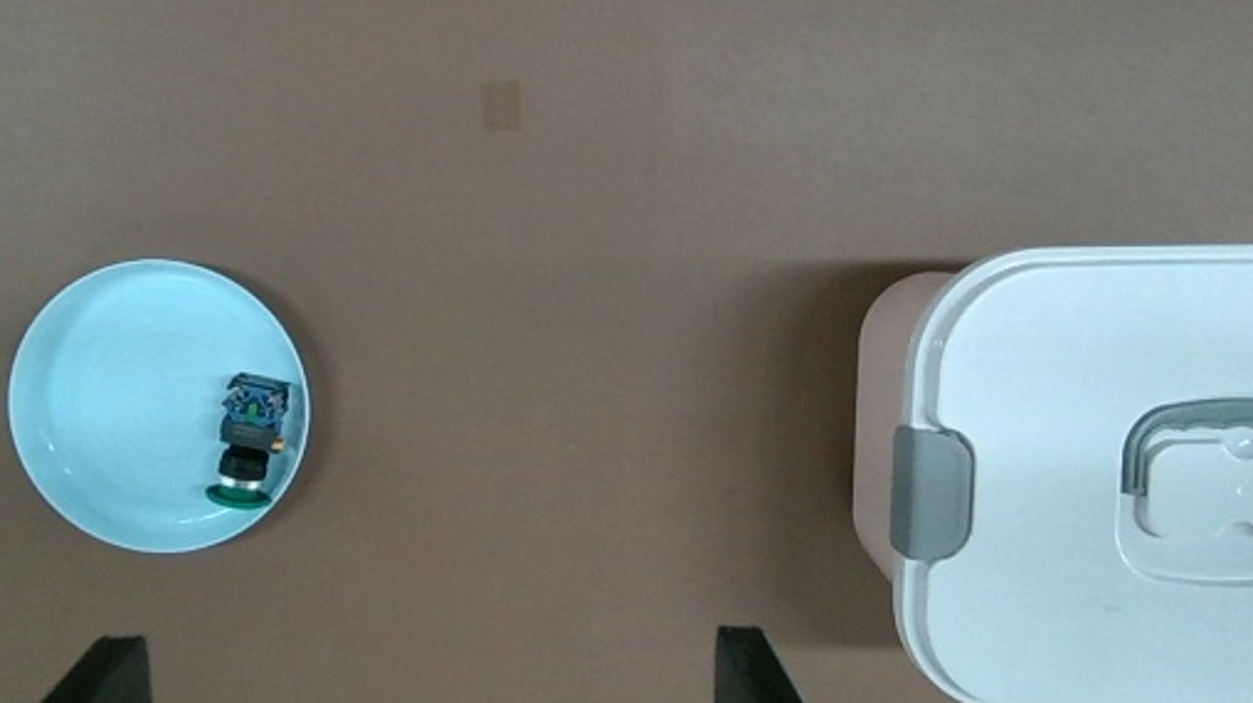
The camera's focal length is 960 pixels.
The white plate seen at 127,363: how wide (millimeters)? Just the number.
Answer:
182
If I'm looking through this camera, how far away is the white plate seen at 127,363 (millimeters)? Just the number.
Answer:
595
